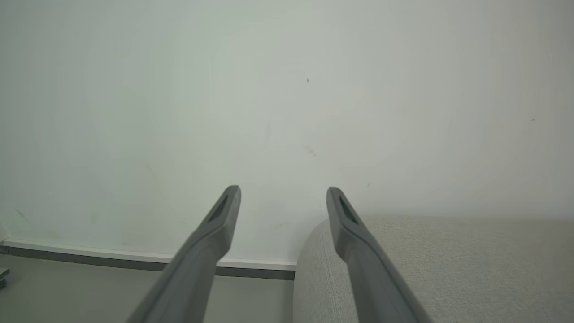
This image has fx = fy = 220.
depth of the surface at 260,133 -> Close to 52.8 cm.
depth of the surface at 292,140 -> Close to 53.4 cm.
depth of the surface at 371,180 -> Close to 56.7 cm.
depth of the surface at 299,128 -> Close to 52.1 cm.
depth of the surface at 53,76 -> Close to 48.9 cm.
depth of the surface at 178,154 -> Close to 55.7 cm.
